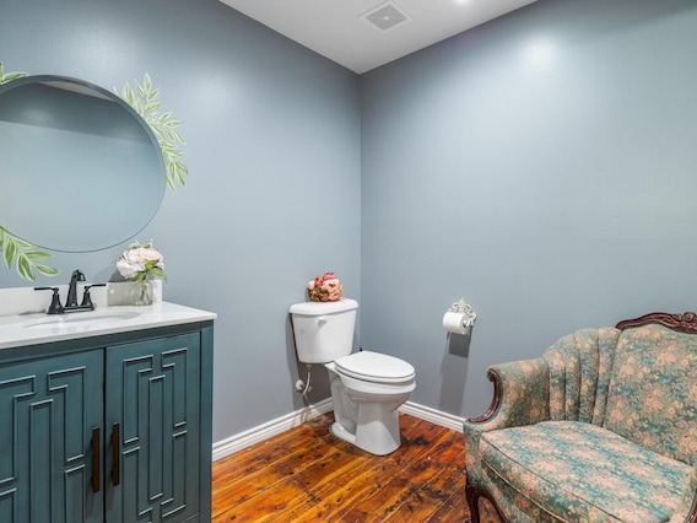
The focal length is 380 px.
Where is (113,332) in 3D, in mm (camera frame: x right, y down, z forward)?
(-781, 234, 1239)

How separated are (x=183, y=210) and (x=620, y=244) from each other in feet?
7.18

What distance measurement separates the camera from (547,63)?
206 centimetres

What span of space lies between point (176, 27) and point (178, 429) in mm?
1904

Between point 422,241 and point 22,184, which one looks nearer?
point 22,184

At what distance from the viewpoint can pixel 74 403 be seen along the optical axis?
117 cm

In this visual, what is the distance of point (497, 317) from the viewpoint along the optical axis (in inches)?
88.7

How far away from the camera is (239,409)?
7.20 ft

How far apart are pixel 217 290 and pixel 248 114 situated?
104cm

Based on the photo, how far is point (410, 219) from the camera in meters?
2.63

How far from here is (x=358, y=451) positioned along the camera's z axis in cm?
217

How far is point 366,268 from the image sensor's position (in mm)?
2922

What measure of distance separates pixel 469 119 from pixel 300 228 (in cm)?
127

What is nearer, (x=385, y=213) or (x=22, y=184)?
(x=22, y=184)

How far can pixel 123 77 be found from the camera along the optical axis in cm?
174

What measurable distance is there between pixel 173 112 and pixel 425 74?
5.34ft

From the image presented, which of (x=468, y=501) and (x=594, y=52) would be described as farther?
(x=594, y=52)

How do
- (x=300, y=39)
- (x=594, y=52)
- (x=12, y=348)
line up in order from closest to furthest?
(x=12, y=348)
(x=594, y=52)
(x=300, y=39)

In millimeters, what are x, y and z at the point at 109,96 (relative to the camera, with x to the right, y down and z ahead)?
(-1097, -758, 1715)

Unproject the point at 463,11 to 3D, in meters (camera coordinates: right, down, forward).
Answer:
(0.65, -1.42, 2.16)

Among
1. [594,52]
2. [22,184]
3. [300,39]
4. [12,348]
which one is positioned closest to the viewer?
[12,348]

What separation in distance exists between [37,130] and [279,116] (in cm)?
124

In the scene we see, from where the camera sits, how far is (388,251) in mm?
2774
